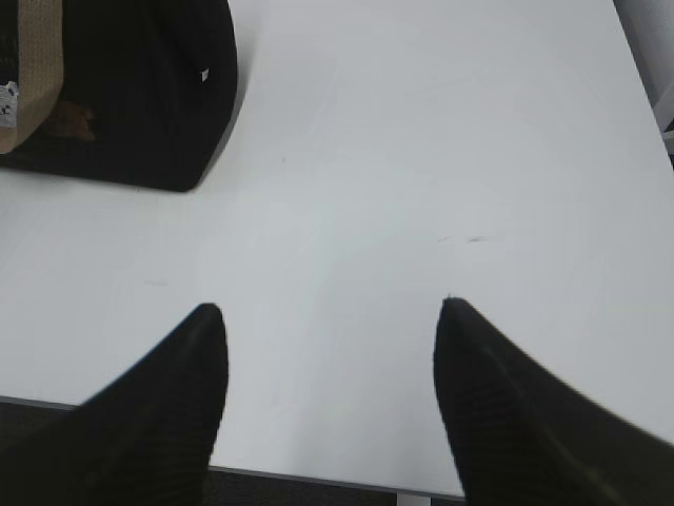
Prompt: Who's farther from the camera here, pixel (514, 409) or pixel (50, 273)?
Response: Pixel (50, 273).

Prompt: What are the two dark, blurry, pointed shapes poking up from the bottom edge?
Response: The gripper's fingers

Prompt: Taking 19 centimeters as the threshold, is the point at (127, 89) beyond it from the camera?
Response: Yes.

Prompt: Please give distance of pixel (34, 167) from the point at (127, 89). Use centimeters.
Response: 12.9 centimeters.

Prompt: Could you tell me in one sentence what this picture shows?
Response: A mostly bare white tabletop seen from above, with a black item holding something tan in the top left corner and two dark gripper fingers reaching in from the bottom.

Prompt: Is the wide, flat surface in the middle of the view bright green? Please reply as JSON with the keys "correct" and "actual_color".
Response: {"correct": false, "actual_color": "white"}

